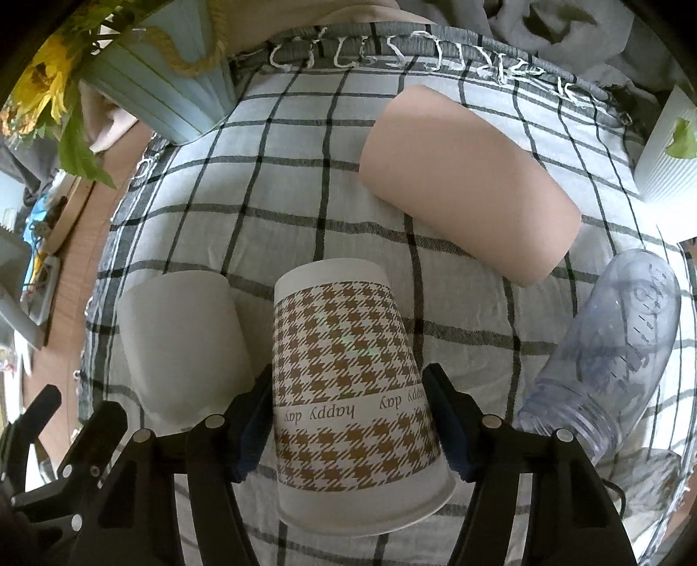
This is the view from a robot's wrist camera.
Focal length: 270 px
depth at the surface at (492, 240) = 11 centimetres
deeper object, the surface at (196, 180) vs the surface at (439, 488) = the surface at (196, 180)
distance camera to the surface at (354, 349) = 8 centimetres
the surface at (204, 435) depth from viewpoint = 6 centimetres
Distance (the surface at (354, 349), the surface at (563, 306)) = 14 centimetres
